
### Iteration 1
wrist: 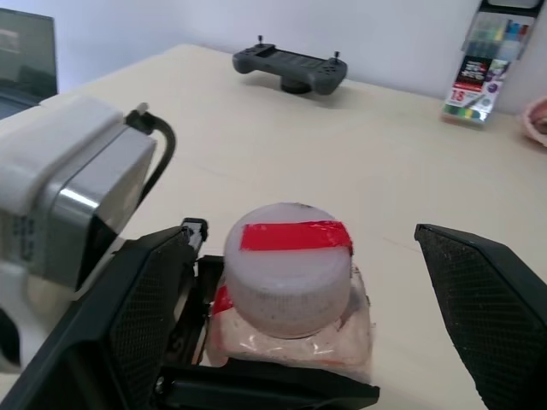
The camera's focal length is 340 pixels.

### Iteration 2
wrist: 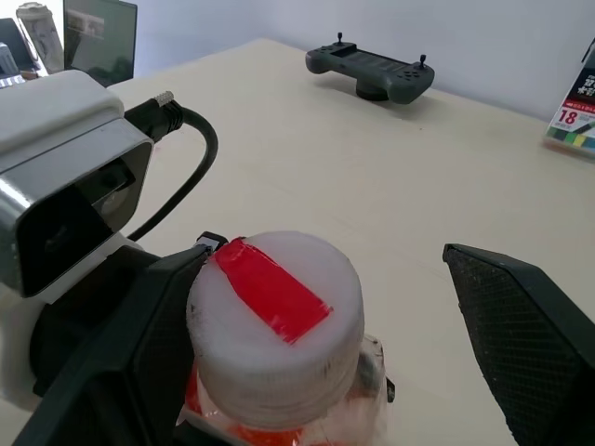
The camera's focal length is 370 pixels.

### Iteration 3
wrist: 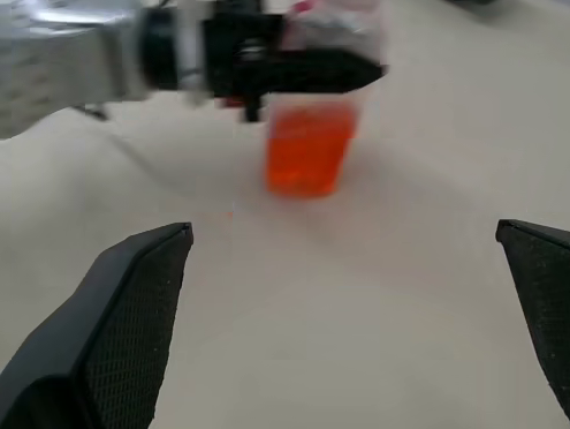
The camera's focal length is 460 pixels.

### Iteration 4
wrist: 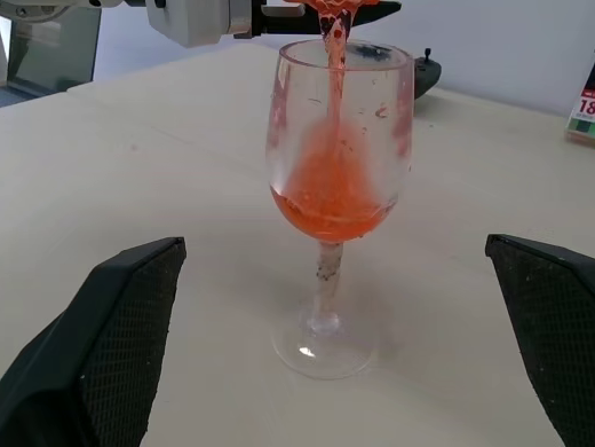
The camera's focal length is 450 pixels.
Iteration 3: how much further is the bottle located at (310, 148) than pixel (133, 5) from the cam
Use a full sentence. From the camera, the bottle located at (310, 148) is more distant than pixel (133, 5) by 46 millimetres.
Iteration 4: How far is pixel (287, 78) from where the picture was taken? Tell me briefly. The depth of pixel (287, 78) is 176 millimetres.
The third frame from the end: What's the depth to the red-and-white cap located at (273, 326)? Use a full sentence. Measured from the camera, the red-and-white cap located at (273, 326) is 79 millimetres away.
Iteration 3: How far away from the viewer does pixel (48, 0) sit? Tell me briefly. Pixel (48, 0) appears at a camera distance of 255 millimetres.
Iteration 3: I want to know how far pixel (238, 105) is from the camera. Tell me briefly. The distance from the camera to pixel (238, 105) is 278 millimetres.
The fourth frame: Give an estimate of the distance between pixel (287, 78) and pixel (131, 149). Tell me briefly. Pixel (287, 78) and pixel (131, 149) are 363 millimetres apart.
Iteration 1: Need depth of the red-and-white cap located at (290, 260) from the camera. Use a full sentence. Seen from the camera, the red-and-white cap located at (290, 260) lies at a depth of 89 millimetres.
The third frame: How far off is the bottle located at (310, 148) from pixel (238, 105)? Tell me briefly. Straight-line distance, pixel (238, 105) to the bottle located at (310, 148): 56 millimetres.
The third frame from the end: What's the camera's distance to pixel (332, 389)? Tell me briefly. Along the camera's viewing axis, pixel (332, 389) is 82 millimetres out.
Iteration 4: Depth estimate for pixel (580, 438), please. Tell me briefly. Pixel (580, 438) lies at roughly 73 millimetres from the camera.
